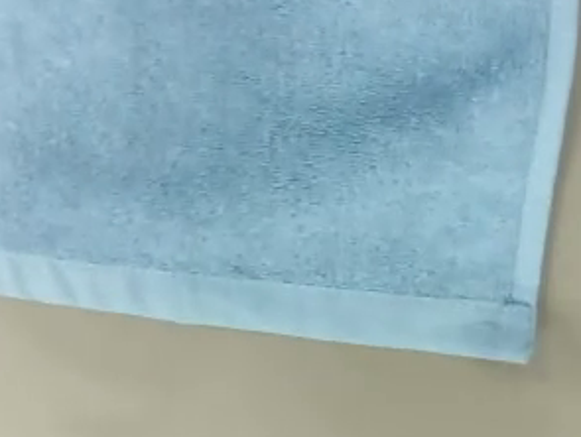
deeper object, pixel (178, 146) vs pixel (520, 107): pixel (178, 146)
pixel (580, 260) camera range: 7.8 inches
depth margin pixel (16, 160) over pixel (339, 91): 1.3 inches
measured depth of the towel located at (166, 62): 8.5 inches
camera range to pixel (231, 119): 8.5 inches
